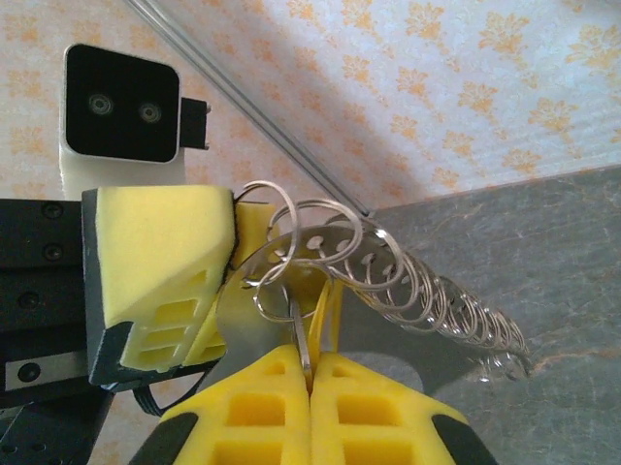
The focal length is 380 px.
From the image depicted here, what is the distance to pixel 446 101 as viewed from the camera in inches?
21.53

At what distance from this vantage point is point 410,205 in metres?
0.772

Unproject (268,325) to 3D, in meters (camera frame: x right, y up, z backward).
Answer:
(-0.012, -0.026, -0.101)

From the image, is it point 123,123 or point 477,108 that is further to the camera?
point 477,108

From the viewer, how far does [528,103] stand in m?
0.480

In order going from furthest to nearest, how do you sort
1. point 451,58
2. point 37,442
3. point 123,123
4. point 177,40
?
point 177,40
point 451,58
point 37,442
point 123,123

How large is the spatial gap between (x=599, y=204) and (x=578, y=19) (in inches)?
8.38

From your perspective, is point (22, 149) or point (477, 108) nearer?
point (477, 108)

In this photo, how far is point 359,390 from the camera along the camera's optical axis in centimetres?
7.2

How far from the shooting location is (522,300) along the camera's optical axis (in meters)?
0.447

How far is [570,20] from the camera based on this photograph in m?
0.384

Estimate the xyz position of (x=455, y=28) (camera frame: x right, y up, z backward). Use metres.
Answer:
(0.170, 0.243, -0.454)

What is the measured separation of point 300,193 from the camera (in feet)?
2.867

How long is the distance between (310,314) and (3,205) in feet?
0.354

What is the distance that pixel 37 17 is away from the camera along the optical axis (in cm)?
64.0

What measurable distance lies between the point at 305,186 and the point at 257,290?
2.614ft

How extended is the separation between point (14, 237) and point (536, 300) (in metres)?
0.479

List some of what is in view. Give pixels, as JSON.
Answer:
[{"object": "keyring", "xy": [416, 291]}]
